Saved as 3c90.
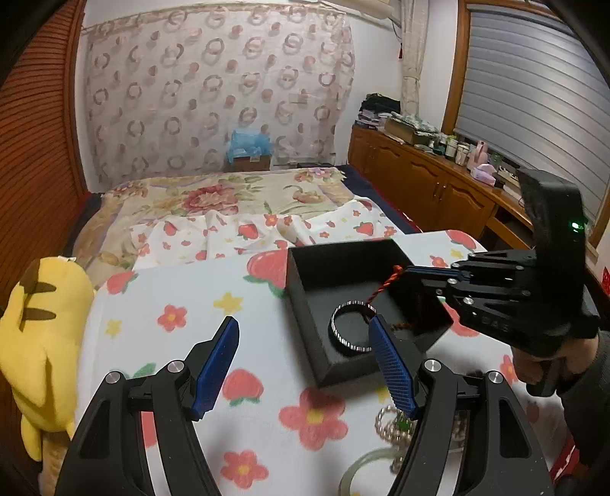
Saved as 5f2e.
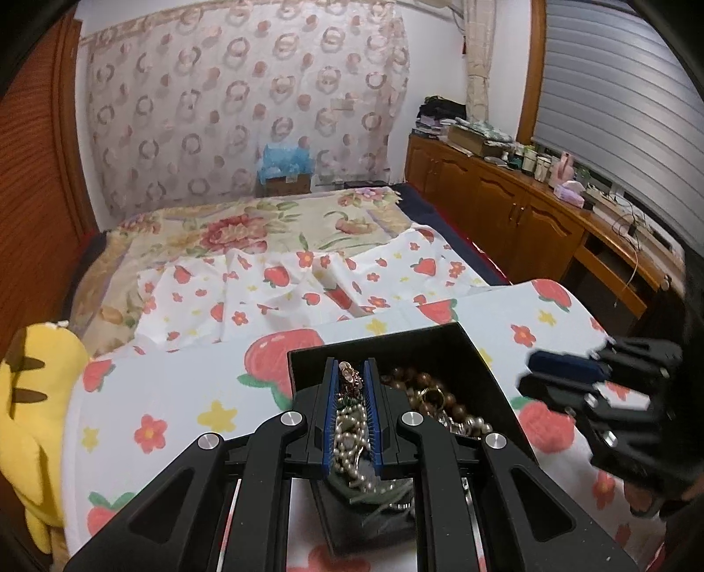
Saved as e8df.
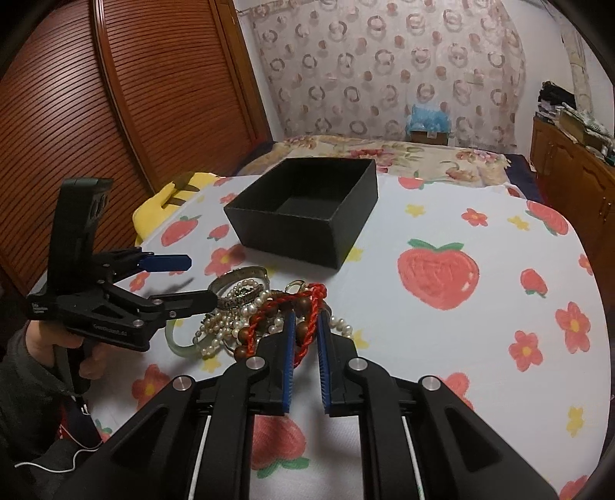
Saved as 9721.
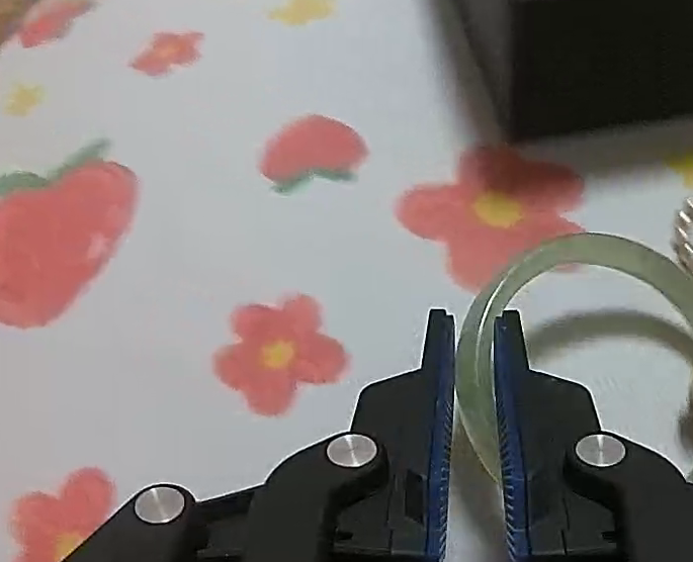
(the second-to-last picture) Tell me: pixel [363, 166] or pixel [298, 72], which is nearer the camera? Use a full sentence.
Looking at pixel [363, 166] and pixel [298, 72], the camera sits closer to pixel [363, 166].
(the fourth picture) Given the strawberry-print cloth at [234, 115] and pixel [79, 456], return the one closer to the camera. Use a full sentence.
Weighing the strawberry-print cloth at [234, 115] against pixel [79, 456] for camera distance, the nearer is pixel [79, 456].
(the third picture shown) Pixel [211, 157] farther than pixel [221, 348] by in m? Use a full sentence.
The additional distance from the camera to pixel [211, 157], beyond pixel [221, 348], is 0.84 m.
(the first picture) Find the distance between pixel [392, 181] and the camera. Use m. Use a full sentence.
Seen from the camera, pixel [392, 181] lies at a depth of 1.71 m.
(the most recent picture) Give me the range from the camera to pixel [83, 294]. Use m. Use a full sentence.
Relative to the camera, pixel [83, 294] sits at a depth of 0.19 m.
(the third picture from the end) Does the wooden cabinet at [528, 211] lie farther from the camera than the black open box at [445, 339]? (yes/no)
Yes
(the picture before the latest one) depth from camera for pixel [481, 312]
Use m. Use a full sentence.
From where the picture was taken, pixel [481, 312] is about 0.15 m away.
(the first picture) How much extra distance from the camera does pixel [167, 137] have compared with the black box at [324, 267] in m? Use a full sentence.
Along the optical axis, pixel [167, 137] is offset behind the black box at [324, 267] by 1.20 m.
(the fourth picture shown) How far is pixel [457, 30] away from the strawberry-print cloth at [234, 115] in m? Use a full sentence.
distance from pixel [457, 30] to the strawberry-print cloth at [234, 115] is roughly 0.10 m
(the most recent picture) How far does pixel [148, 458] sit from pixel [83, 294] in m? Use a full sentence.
The actual distance between pixel [83, 294] and pixel [148, 458] is close to 0.06 m.
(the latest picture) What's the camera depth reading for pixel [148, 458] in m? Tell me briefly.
The depth at pixel [148, 458] is 0.16 m.
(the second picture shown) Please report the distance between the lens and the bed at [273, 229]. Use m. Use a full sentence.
In camera coordinates, the bed at [273, 229] has a depth of 0.96 m.
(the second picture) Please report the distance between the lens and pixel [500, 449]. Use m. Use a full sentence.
The distance between the camera and pixel [500, 449] comes out to 0.06 m.
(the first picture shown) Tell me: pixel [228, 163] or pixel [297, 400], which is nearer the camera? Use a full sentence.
Of pixel [228, 163] and pixel [297, 400], nearest the camera position is pixel [297, 400].
